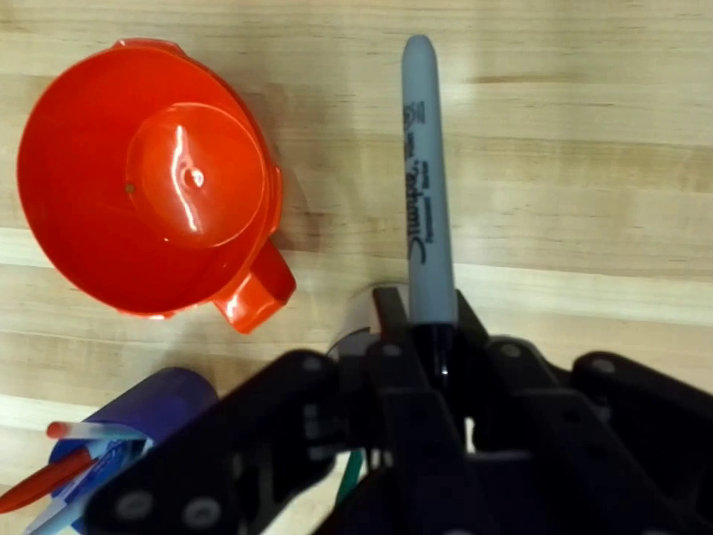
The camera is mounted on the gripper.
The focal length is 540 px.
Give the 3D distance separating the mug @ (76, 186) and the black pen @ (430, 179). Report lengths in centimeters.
24 cm

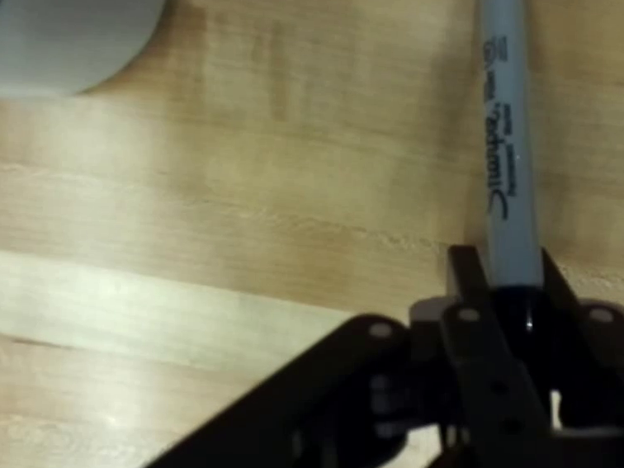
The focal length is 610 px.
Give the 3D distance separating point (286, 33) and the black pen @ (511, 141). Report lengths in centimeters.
7 cm

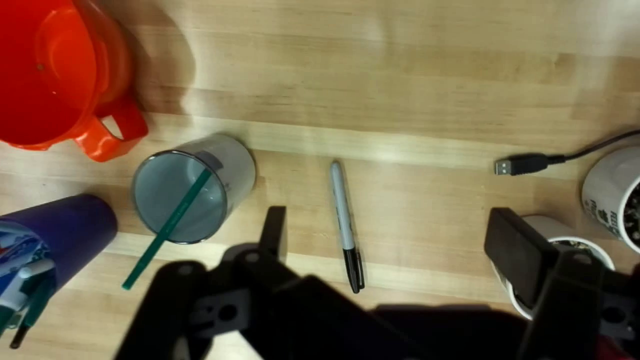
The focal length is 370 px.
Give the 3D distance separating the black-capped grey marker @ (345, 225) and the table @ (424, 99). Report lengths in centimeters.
14 cm

